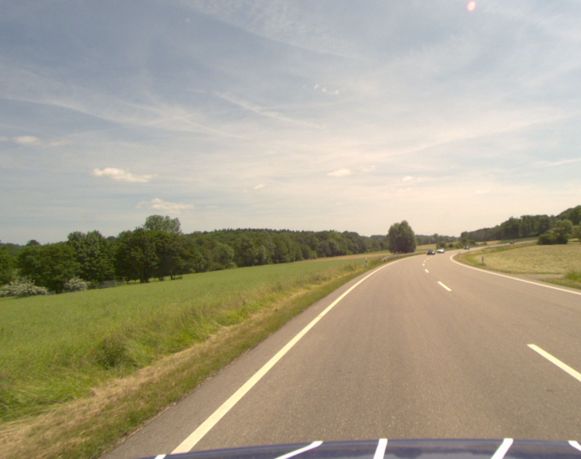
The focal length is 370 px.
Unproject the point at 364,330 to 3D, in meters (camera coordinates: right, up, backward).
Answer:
(1.60, -2.12, -7.57)

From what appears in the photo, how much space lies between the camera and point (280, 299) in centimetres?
1478

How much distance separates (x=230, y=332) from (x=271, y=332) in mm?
2504

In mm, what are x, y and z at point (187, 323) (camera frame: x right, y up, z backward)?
(-2203, -2168, -9279)

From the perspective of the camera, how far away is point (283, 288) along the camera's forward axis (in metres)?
17.6

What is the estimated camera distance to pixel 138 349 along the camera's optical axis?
794 cm

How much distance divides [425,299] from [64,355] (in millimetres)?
9456

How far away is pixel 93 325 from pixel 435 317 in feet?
37.3

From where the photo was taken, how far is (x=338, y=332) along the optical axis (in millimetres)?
7529

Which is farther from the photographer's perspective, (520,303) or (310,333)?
(520,303)

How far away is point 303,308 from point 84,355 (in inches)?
201

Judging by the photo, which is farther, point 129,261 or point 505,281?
point 129,261

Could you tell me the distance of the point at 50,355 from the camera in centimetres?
913

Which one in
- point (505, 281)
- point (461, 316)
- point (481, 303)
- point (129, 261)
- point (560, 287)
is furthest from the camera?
point (129, 261)

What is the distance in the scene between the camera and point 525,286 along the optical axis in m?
13.2

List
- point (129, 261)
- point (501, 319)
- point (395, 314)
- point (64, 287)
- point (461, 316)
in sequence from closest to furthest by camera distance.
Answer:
point (501, 319)
point (461, 316)
point (395, 314)
point (64, 287)
point (129, 261)

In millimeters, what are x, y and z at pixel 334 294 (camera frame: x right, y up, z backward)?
(1829, -2503, -14275)

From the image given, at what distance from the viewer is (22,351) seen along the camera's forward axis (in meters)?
10.2

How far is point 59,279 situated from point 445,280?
77943 mm

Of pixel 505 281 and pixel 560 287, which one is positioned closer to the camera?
pixel 560 287

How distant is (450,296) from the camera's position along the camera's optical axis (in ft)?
38.1

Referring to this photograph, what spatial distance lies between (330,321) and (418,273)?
1713 centimetres

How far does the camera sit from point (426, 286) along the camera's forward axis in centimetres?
1553
